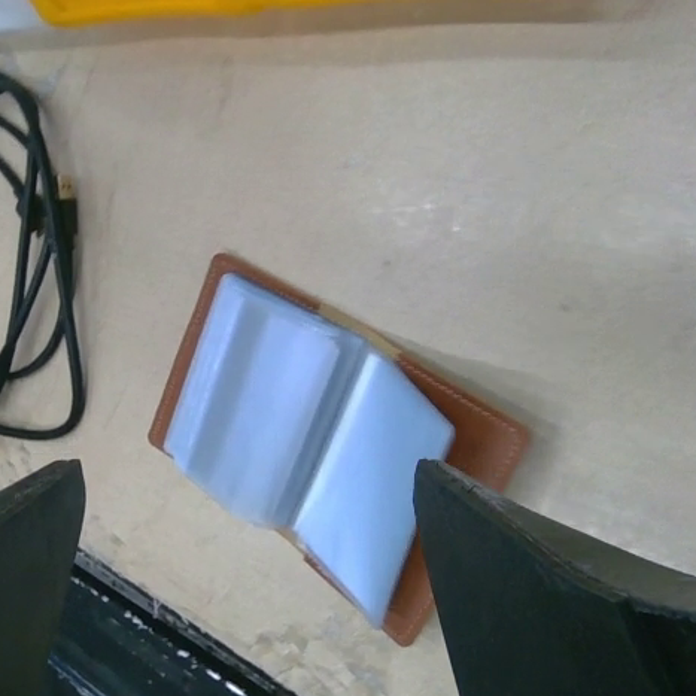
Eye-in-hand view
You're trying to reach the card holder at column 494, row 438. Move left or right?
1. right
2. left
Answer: 1. right
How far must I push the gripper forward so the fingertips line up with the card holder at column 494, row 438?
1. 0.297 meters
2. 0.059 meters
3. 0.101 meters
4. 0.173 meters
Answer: 2. 0.059 meters
